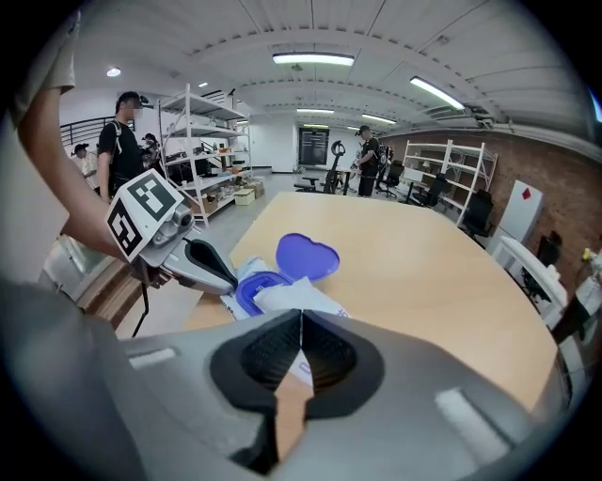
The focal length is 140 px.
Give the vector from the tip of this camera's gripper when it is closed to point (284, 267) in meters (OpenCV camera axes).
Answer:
(-0.021, -0.011, 0.109)

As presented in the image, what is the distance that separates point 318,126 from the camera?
475.3 centimetres

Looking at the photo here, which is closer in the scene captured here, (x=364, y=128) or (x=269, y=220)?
(x=269, y=220)

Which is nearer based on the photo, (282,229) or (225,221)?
(282,229)

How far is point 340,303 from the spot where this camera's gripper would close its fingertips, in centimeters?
14.8

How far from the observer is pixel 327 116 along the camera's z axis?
4.572 metres

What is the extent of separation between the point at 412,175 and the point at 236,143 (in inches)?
187.97

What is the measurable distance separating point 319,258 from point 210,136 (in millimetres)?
3540

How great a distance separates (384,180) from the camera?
166.66 inches

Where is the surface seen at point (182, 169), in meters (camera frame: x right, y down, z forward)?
(-3.789, -2.220, 3.392)

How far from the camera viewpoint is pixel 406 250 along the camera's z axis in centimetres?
36.3

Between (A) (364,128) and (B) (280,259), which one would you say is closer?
(B) (280,259)

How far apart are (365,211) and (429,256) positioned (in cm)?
31.7

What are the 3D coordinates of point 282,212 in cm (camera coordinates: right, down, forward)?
(-7.5, -10.3, 53.0)

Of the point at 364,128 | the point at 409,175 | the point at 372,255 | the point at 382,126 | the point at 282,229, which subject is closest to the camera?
the point at 372,255

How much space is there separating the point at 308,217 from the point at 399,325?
1.351 ft

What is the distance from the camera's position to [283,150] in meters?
5.243

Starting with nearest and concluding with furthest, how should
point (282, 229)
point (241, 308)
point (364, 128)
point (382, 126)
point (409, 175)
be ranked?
1. point (241, 308)
2. point (282, 229)
3. point (364, 128)
4. point (409, 175)
5. point (382, 126)

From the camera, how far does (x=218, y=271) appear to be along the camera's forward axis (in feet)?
0.670

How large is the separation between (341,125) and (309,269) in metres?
6.711

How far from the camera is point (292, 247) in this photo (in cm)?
24.0

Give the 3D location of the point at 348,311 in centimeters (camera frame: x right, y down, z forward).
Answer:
(7.5, 11.7, 21.1)

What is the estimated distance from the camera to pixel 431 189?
2681 millimetres

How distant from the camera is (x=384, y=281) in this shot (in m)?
0.266

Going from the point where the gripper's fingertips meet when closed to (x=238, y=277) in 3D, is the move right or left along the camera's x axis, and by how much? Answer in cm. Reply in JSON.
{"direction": "left", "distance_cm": 9.6}

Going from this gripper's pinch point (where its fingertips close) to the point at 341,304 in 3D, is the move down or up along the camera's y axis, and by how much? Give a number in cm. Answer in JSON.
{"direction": "down", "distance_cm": 5.6}

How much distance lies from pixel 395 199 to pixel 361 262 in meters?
4.814
